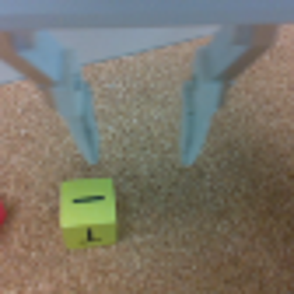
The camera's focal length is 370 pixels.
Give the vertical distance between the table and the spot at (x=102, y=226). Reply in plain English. It's 2.9 centimetres up.
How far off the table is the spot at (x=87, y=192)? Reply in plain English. It's 3.5 centimetres up.
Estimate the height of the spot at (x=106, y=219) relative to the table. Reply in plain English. Its height is 3.5 centimetres.
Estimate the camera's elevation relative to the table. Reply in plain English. It's 24.9 centimetres up.
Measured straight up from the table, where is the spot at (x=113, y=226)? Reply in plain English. Its height is 2.8 centimetres.
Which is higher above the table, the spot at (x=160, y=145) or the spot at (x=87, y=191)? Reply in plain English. It's the spot at (x=87, y=191).
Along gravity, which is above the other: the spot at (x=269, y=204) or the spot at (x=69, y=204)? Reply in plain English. It's the spot at (x=69, y=204).
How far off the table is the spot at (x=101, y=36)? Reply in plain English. It's 2.2 centimetres up.
